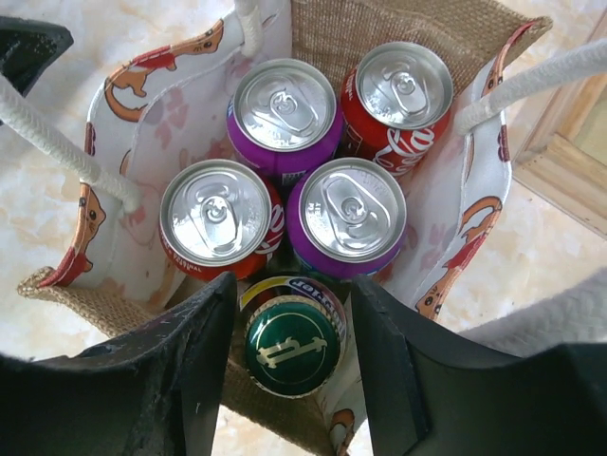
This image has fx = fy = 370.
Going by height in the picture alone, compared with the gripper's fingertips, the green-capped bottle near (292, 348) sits lower.
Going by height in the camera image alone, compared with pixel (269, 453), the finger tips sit higher.
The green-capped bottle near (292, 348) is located 2.6 cm from the end effector's fingertips.
